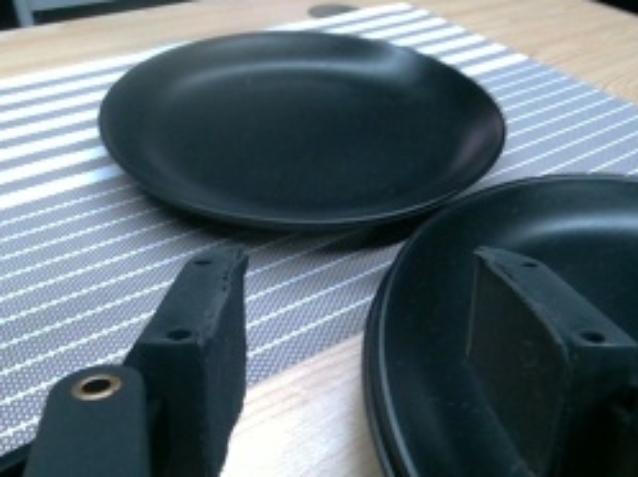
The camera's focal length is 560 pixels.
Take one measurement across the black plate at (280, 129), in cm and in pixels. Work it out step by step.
True size ≈ 20.1 cm
Opposite edges: (101, 130), (503, 130)
Apparent size = 503 - 101 = 402 px
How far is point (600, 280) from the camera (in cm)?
21.5
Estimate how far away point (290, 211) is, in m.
0.242
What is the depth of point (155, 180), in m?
0.249
